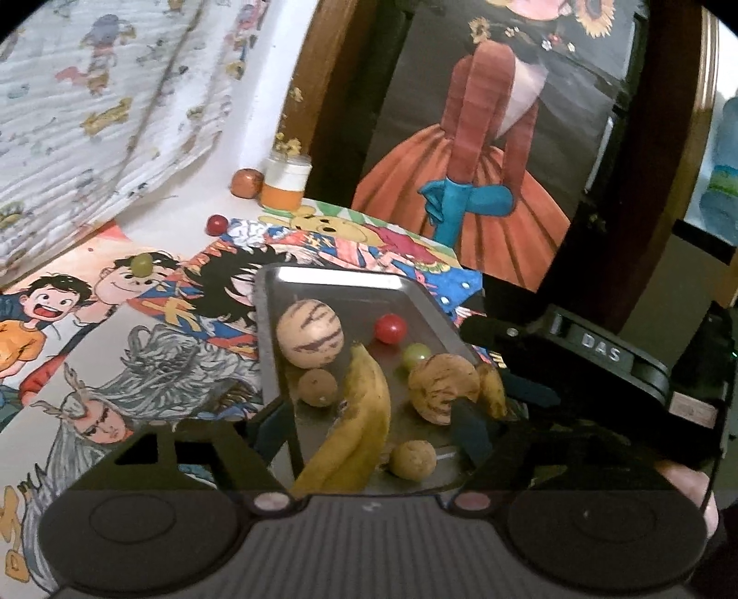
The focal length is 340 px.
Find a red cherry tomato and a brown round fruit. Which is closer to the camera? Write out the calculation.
Red cherry tomato: at (390, 329), depth ≈ 31.8 cm
Brown round fruit: at (316, 385), depth ≈ 22.6 cm
Comparison: 22.6 < 31.8
Answer: brown round fruit
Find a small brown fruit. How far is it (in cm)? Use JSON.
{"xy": [413, 458], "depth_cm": 19.3}
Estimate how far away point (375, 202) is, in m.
0.886
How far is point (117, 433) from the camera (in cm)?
15.4
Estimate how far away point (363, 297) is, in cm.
39.5
